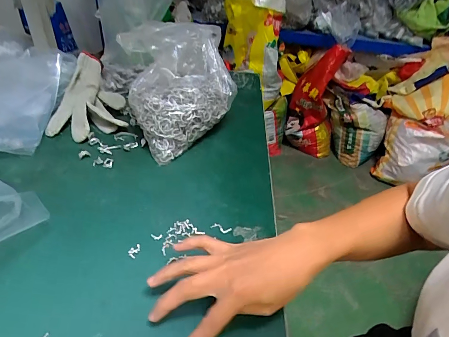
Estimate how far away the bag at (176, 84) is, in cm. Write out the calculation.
Edge pixels: (145, 22), (182, 153)
Real size ≈ 21.9 cm
Apparent size = √((182 - 145)² + (153 - 22)²) = 136 px
Focal length ≈ 310 px
Distance from the camera = focal length · real size / apparent size = 310 · 21.9 / 136 = 49.9 cm
